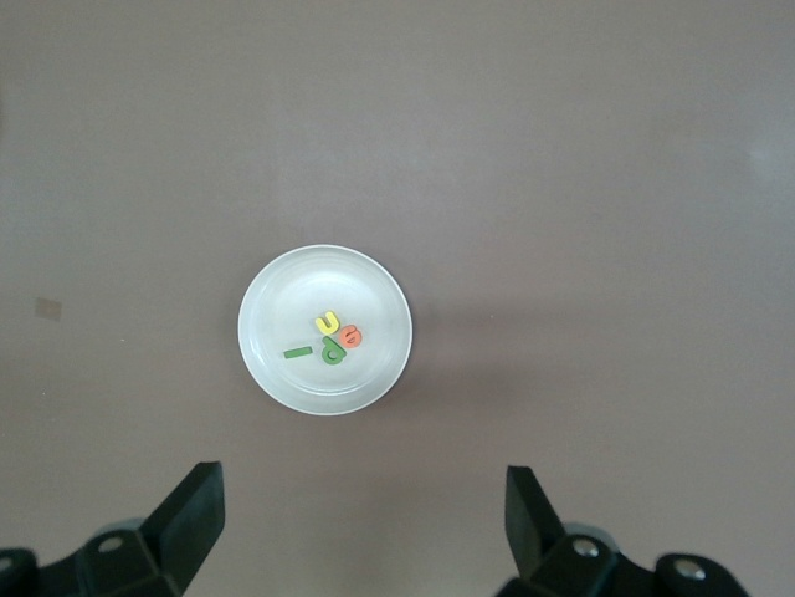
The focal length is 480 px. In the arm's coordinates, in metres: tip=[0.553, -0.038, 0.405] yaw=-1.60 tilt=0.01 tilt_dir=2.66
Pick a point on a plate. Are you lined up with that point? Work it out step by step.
Plate: pixel (324, 322)
Spot straight below the gripper: (388, 310)
Offset right in the image ≈ -0.076 m
Offset up in the image ≈ -0.014 m
Image right, in the arm's axes = (cos(yaw), sin(yaw)) = (cos(-1.60), sin(-1.60)) = (-0.029, -1.000)
Image up, in the arm's axes = (-sin(yaw), cos(yaw)) = (1.000, -0.029)
Move = offset right × image right + offset up × image up = -0.076 × (-0.029, -1.000) + (-0.014) × (1.000, -0.029) = (-0.012, 0.076) m
New position = tip + move = (0.553, -0.038) + (-0.012, 0.076) = (0.541, 0.038) m
Distance to move = √((-0.012)² + 0.076²) = 0.077 m
Lined up (within 0.02 m)? 0.077 ≥ 0.02, so no
